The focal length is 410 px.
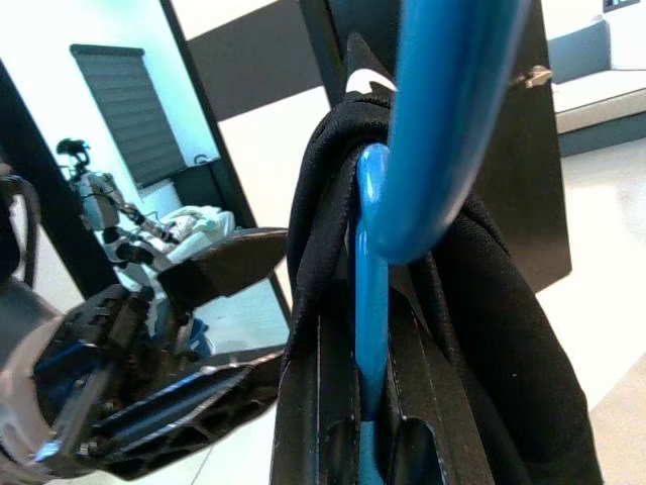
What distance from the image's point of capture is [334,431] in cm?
6.2

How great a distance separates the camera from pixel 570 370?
111 mm

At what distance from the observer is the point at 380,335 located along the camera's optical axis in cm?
7.0

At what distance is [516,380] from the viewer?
0.105 meters

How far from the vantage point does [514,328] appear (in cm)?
10.2

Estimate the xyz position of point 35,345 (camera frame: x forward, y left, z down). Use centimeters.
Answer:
(14.9, 10.5, 4.0)

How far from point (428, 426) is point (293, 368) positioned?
0.024 meters

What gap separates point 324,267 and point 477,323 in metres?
0.047

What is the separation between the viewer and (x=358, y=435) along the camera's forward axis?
64 mm

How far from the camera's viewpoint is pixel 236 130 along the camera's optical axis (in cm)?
102.0

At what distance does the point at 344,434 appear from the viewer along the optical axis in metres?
0.062

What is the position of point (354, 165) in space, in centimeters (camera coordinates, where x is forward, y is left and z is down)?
(7.7, -0.6, -1.3)

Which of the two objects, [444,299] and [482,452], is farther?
[444,299]

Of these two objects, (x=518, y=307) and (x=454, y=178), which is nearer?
(x=454, y=178)

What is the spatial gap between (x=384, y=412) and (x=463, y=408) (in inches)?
0.50

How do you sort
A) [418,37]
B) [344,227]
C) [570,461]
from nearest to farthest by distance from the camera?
[418,37], [344,227], [570,461]

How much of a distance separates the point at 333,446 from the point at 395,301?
0.031 metres

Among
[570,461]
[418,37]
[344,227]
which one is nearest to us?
[418,37]

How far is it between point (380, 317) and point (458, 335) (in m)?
0.048

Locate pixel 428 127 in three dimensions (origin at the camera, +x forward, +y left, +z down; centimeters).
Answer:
(5.5, -1.4, -1.5)

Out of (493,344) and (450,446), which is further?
(493,344)

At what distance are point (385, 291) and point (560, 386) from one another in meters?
0.071

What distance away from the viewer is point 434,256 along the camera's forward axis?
0.106 metres
